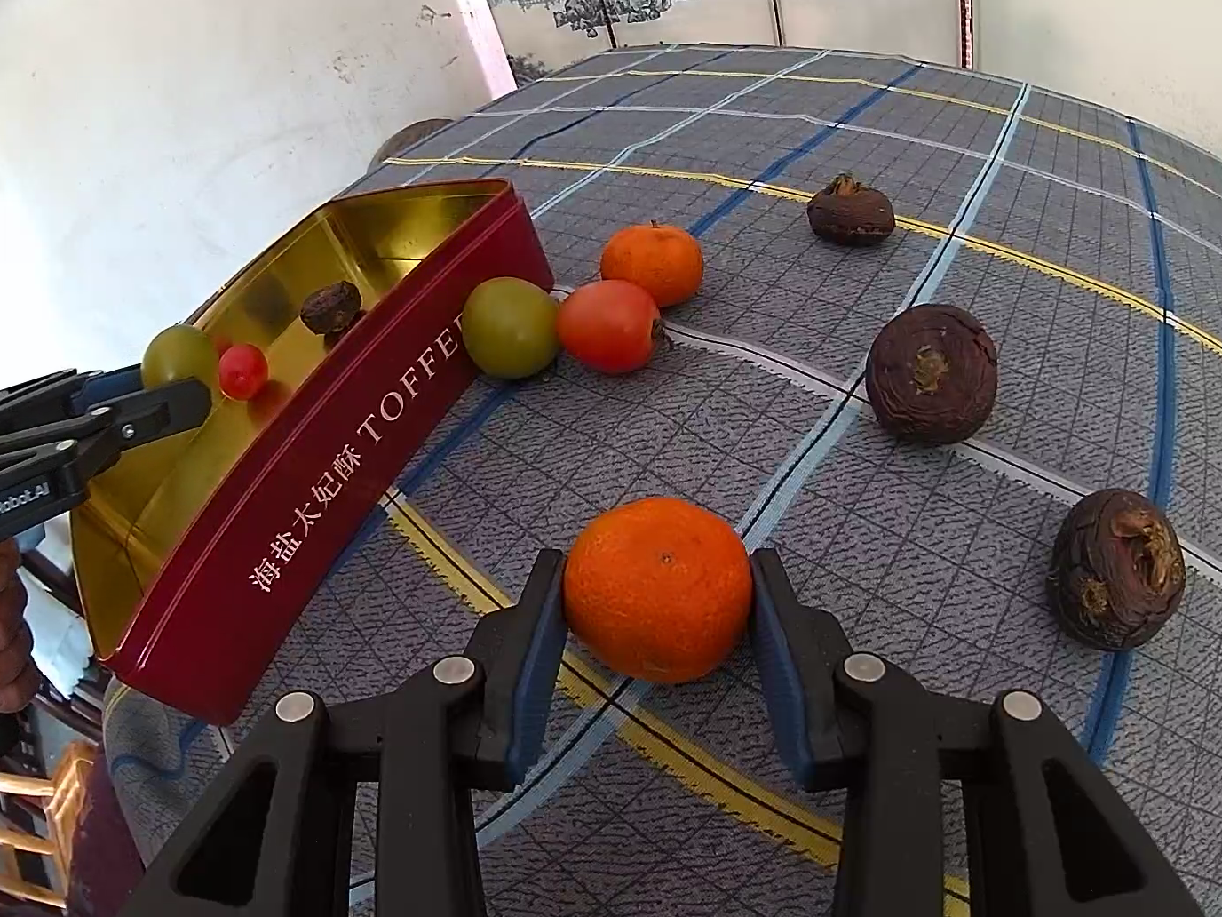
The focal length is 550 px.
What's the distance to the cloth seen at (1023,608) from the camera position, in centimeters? The camera sees the cloth seen at (1023,608) at a depth of 10.5 centimeters.
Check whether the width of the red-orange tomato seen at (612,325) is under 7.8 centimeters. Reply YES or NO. YES
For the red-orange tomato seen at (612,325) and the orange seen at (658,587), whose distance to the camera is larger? As for the red-orange tomato seen at (612,325) and the orange seen at (658,587), the farther away is the red-orange tomato.
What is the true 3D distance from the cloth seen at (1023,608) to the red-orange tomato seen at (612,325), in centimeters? Measured point to point, the cloth seen at (1023,608) and the red-orange tomato seen at (612,325) are 14.1 centimeters apart.
